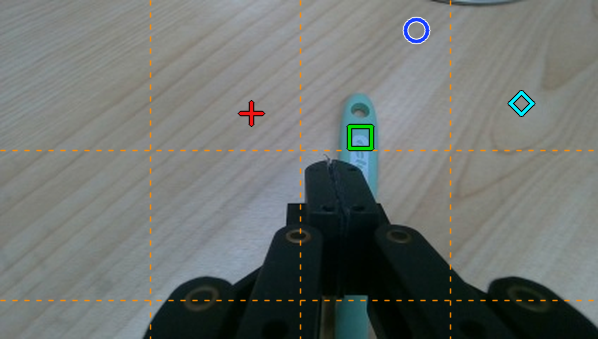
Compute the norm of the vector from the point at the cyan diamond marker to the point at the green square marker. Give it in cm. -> 7.8 cm
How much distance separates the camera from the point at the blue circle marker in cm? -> 14.8 cm
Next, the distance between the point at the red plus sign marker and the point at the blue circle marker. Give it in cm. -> 9.0 cm
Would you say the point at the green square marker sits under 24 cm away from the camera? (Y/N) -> Y
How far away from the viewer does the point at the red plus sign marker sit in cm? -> 13.1 cm
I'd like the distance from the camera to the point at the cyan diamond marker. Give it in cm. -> 13.4 cm
